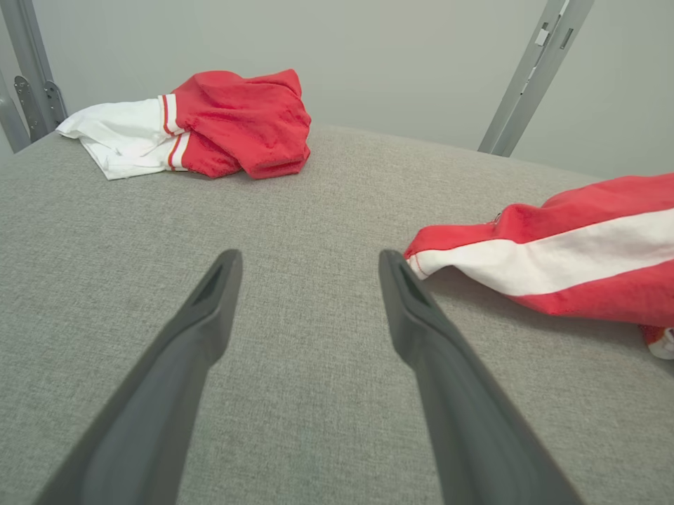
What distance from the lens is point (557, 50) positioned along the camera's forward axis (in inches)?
25.66

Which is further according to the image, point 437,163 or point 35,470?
point 437,163

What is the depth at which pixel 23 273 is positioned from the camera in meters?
0.18

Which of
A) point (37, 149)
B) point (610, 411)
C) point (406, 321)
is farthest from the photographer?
point (37, 149)

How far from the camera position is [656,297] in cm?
20.4

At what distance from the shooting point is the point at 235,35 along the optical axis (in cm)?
62.6

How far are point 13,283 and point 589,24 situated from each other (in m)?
0.88

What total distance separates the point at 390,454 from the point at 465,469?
0.389 ft

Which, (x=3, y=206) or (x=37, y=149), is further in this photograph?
(x=37, y=149)

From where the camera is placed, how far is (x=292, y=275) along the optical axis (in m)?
0.22

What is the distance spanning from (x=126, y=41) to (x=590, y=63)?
89.9 centimetres

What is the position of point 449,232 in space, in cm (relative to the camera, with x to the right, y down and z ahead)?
(7.3, -1.3, 23.4)

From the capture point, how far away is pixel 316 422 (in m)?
0.17

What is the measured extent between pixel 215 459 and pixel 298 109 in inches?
10.56

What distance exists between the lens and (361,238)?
25.8 cm

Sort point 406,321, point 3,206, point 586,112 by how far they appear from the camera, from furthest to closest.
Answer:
point 586,112 → point 3,206 → point 406,321

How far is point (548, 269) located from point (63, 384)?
10.98 inches

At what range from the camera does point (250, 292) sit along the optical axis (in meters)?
0.20

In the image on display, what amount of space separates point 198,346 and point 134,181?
250 mm

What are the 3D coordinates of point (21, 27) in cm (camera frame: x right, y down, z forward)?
(-62.7, -45.1, 57.8)

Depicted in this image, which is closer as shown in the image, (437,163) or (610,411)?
(610,411)

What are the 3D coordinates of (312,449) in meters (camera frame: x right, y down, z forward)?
(-0.012, 0.090, 0.158)

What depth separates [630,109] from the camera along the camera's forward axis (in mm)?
713
